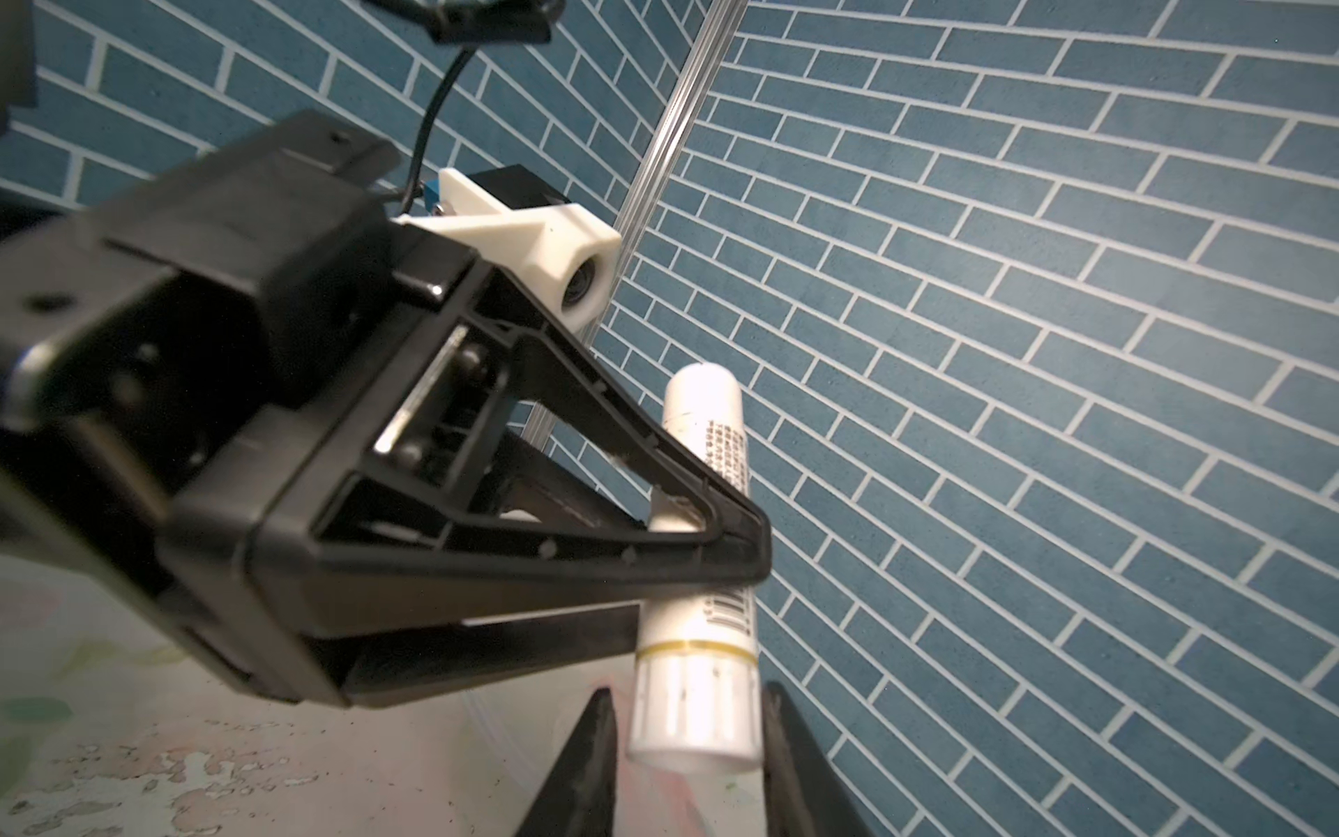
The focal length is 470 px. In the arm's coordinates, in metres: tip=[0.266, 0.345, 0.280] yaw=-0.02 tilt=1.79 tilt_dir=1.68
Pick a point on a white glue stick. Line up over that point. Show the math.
White glue stick: pixel (694, 692)
Where the gripper would land: (675, 708)
Offset right in the picture ≈ -0.002 m
Offset up in the picture ≈ -0.008 m, after correcting for the viewing angle (in raw pixels, the point is above the landing spot)
Picture right, in the arm's axes = (cos(yaw), sin(yaw)) = (cos(-0.02), sin(-0.02)) = (1.000, -0.020)
Picture up, in the arm's axes = (-sin(yaw), cos(yaw)) = (0.020, 1.000)
Move = offset right · picture right + offset up · picture up = -0.002 · (1.000, -0.020) + (-0.008) · (0.020, 1.000) = (-0.002, -0.008) m
Target = tip + move = (0.266, 0.345) + (-0.002, -0.008) = (0.264, 0.337) m
Distance to move = √((-0.002)² + (-0.008)²) = 0.008 m
Lined up before moving (within 0.02 m)? 0.008 < 0.02, so yes
